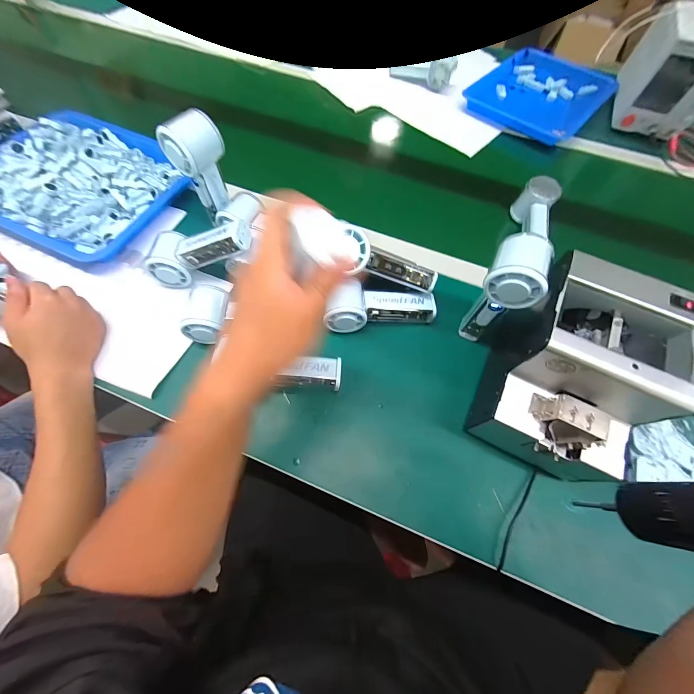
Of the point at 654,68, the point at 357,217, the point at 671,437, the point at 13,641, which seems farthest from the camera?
the point at 357,217

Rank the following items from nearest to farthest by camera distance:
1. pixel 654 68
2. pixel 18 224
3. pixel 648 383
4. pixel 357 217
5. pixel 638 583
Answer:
pixel 648 383 → pixel 638 583 → pixel 18 224 → pixel 654 68 → pixel 357 217

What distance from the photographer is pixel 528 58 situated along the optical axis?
70.8 centimetres

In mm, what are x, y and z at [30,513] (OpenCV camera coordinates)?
(-313, 165, 293)

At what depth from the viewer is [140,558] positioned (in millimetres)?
208

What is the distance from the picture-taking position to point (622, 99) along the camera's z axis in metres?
0.616

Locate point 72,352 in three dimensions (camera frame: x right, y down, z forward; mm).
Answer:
(-326, 7, 352)

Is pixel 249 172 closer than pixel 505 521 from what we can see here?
No

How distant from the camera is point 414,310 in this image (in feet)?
1.334

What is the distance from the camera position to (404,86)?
68.3 cm

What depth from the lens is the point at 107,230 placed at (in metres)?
0.459

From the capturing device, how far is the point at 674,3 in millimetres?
562

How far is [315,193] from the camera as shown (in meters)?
1.016

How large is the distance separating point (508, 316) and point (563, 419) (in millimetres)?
187

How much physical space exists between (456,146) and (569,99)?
12.74 inches

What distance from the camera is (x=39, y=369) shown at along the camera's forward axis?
334mm

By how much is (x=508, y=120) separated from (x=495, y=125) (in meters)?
0.031

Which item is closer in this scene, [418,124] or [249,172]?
[418,124]

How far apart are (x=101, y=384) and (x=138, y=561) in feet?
0.849

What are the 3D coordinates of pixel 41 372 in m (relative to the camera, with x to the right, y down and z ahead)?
(-0.344, 0.028, 0.334)

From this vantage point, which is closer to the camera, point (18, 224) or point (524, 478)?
point (524, 478)

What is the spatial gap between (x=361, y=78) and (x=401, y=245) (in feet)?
1.742

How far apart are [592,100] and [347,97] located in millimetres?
544
